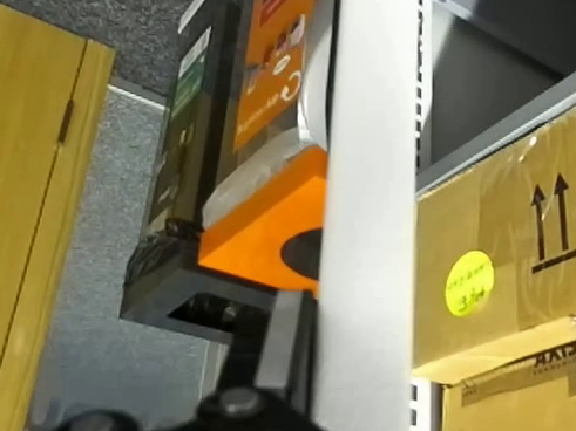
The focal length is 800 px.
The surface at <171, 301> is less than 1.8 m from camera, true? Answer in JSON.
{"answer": true}
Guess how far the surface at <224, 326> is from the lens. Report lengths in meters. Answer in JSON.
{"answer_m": 1.46}
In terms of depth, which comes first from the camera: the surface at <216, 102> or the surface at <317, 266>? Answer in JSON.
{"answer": "surface at <317, 266>"}
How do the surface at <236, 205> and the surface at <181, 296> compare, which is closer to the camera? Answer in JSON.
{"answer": "surface at <236, 205>"}
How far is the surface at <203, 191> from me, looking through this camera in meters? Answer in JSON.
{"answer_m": 1.26}
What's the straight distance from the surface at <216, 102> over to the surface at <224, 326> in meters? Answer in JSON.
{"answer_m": 0.40}
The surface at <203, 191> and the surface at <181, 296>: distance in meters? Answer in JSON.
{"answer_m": 0.18}
